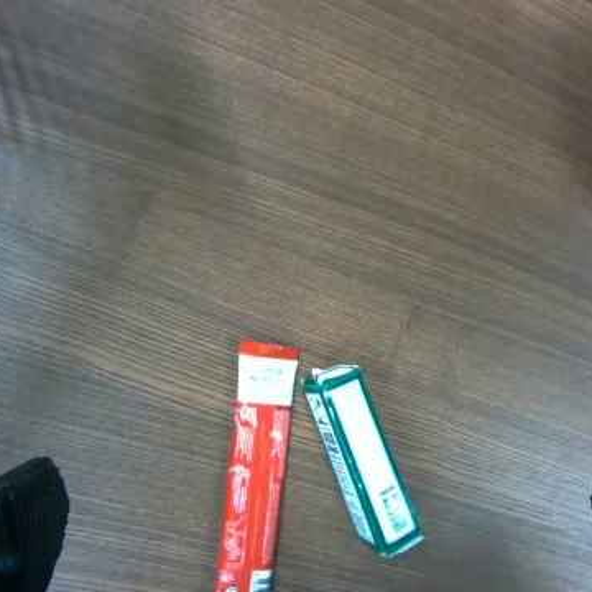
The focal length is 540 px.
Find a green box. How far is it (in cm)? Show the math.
Location: (377, 499)
Opposite edges: (327, 369), (398, 553)
Apparent span = sqrt((398 - 327)**2 + (553 - 369)**2) = 197 px
Real span ~ 9.9 cm
Depth = focal length * real span / apparent span = 540 * 9.9 / 197 = 27.1 cm
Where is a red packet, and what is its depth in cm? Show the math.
Location: (268, 362)
Opposite edges: (229, 466), (283, 471)
Apparent span = sqrt((283 - 229)**2 + (471 - 466)**2) = 54 px
Real span ~ 2.8 cm
Depth = focal length * real span / apparent span = 540 * 2.8 / 54 = 28.0 cm
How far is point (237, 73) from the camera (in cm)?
31.7
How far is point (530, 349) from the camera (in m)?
0.346
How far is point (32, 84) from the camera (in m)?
0.283
